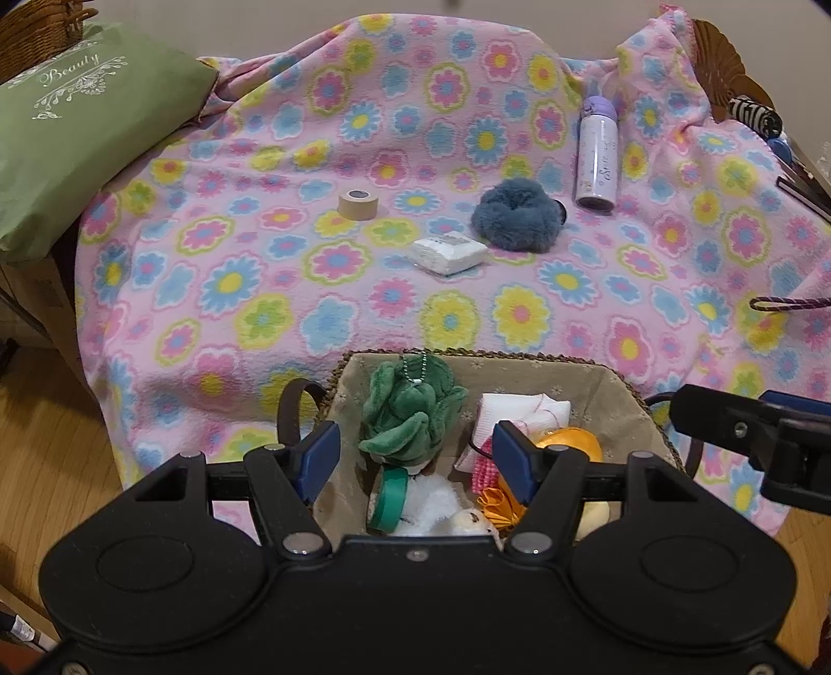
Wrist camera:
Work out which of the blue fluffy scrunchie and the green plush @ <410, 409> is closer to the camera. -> The green plush
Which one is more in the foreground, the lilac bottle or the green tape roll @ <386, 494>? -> The green tape roll
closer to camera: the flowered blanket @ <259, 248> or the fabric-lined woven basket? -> The fabric-lined woven basket
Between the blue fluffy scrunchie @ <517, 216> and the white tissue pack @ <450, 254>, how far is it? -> 4.3 in
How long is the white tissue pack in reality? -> 2.9 in
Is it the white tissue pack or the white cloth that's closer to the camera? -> The white cloth
